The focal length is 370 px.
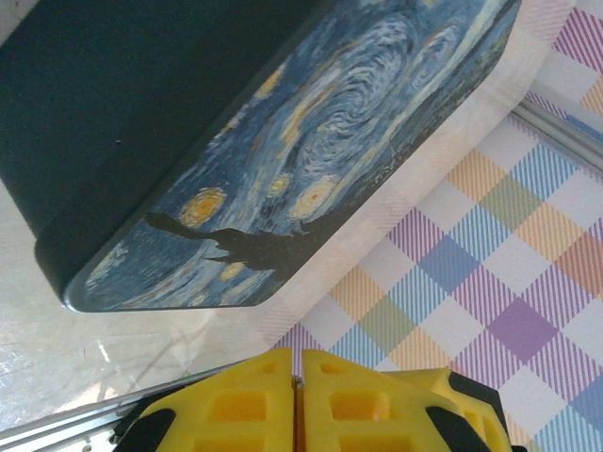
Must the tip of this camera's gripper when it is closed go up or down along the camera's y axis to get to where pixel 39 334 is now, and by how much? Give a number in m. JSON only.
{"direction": "down", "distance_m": 0.027}

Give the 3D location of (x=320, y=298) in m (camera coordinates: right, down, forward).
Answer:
(0.048, 0.141, 0.728)

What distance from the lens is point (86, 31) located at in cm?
9.4

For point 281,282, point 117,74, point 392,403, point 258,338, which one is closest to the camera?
point 392,403

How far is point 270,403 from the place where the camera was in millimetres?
65

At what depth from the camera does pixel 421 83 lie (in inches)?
5.19

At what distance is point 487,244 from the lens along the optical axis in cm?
73.4

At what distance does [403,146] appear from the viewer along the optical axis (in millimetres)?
170

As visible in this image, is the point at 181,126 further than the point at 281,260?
No

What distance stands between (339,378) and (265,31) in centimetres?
7.2

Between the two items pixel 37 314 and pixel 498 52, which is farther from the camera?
pixel 37 314

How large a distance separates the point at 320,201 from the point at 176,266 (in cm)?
6.4

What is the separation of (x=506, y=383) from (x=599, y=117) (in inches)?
19.70

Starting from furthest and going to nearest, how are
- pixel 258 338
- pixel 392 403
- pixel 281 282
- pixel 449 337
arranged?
pixel 449 337
pixel 258 338
pixel 281 282
pixel 392 403

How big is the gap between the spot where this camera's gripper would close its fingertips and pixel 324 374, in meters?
0.020

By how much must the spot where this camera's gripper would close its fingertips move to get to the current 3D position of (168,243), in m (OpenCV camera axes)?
(-0.034, -0.031, 0.002)

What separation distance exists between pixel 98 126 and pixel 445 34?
106 mm

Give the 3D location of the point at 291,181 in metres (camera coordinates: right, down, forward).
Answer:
(-0.001, -0.015, 0.117)

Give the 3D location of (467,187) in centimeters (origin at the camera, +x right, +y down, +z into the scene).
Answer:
(35.7, -8.2, 76.6)

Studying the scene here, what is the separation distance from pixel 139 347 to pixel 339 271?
16.11 inches

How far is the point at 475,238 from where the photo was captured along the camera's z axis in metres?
0.742

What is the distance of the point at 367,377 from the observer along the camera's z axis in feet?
0.240

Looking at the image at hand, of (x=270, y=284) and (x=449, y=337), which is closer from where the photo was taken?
(x=270, y=284)

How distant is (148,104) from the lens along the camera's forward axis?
0.083m

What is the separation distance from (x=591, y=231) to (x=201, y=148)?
839 millimetres

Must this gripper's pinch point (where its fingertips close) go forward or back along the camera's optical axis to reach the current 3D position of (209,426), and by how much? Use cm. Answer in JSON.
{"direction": "back", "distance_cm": 3.5}

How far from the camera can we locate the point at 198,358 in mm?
452
